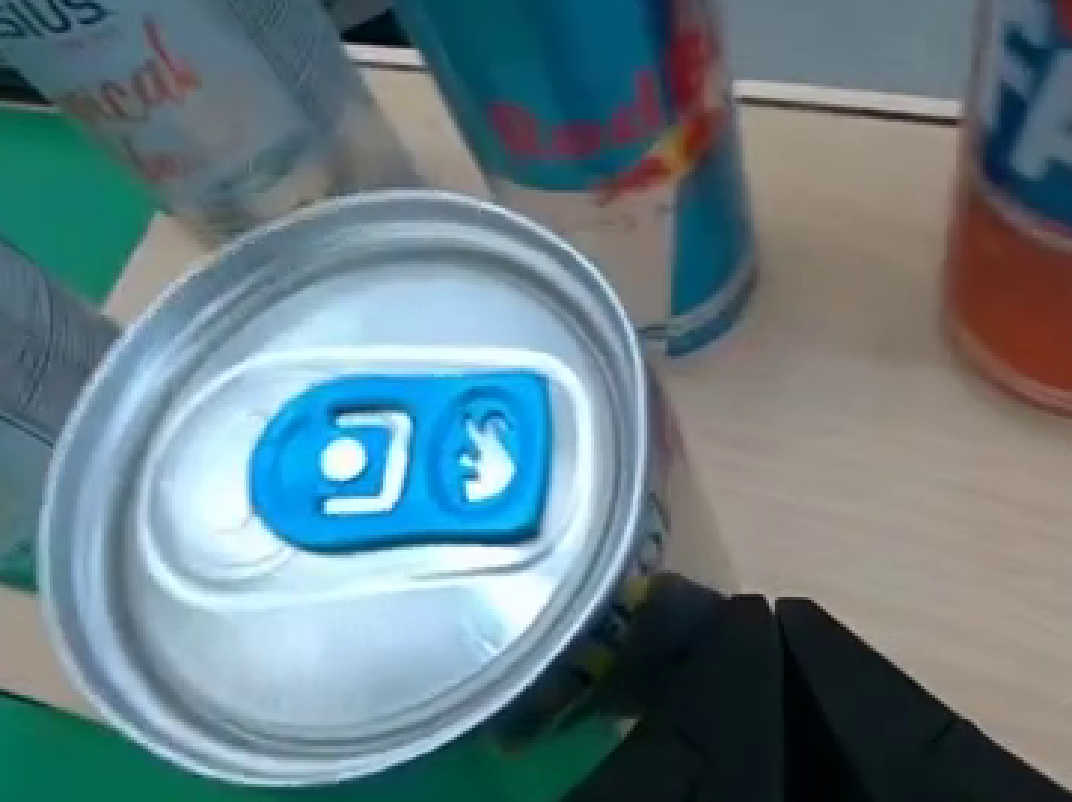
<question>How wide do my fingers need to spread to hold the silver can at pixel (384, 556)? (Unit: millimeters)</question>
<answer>~62 mm</answer>
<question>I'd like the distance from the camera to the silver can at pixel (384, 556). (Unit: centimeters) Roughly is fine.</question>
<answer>~9 cm</answer>
